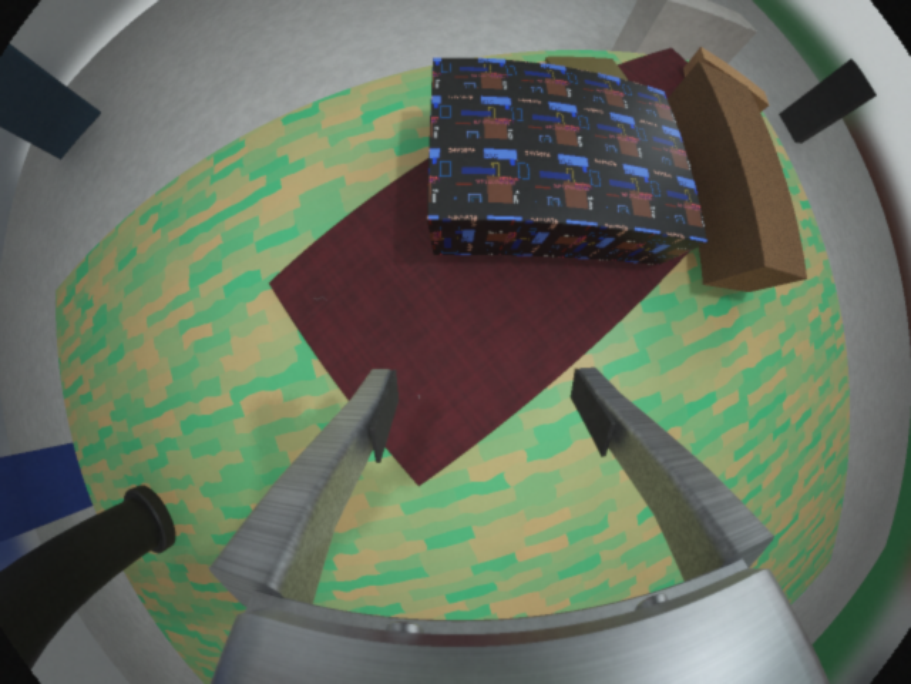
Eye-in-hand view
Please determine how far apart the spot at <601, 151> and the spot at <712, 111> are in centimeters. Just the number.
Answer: 18.1
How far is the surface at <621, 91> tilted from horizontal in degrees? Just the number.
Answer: 0
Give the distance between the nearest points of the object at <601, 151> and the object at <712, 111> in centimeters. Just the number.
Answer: 6.0
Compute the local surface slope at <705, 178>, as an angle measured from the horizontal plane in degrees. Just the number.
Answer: 90
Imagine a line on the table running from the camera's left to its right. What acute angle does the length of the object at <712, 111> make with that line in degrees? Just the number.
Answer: 89
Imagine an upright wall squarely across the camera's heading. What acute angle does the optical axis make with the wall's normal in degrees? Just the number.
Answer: 88
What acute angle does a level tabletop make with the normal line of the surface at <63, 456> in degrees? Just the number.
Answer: 0
